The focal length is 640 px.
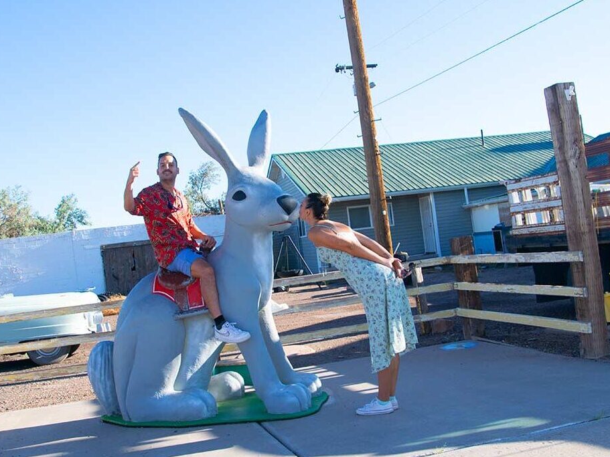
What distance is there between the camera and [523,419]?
4308 mm

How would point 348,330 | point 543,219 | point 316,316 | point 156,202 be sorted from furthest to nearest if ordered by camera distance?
point 316,316 → point 543,219 → point 348,330 → point 156,202

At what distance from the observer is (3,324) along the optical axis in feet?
29.8

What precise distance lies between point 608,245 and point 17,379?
7564mm

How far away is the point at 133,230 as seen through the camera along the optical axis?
2314 cm

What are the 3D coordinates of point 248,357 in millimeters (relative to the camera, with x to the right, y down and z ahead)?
(-433, 994, 4887)

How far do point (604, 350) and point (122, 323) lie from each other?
179 inches

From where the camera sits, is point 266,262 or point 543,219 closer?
point 266,262

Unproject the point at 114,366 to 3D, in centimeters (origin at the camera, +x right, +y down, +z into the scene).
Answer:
(-150, 109, 499)

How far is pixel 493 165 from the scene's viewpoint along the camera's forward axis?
24163mm

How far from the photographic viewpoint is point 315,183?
22.1m

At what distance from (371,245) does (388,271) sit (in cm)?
24

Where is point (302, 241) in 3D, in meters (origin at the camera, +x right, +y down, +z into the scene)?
(-0.08, 0.49, 23.44)

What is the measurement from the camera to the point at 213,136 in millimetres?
5029

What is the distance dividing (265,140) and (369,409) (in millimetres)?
2357

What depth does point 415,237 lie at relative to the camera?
75.3 feet

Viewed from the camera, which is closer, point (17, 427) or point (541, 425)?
point (541, 425)

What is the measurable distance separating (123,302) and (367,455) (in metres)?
2.52

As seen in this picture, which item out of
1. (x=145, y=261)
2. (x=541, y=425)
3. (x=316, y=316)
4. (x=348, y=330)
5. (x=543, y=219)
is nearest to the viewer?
(x=541, y=425)

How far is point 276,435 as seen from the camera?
444cm

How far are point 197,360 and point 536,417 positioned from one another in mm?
2496

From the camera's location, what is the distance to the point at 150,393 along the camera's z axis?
15.9 ft

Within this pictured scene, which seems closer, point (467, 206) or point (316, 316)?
point (316, 316)
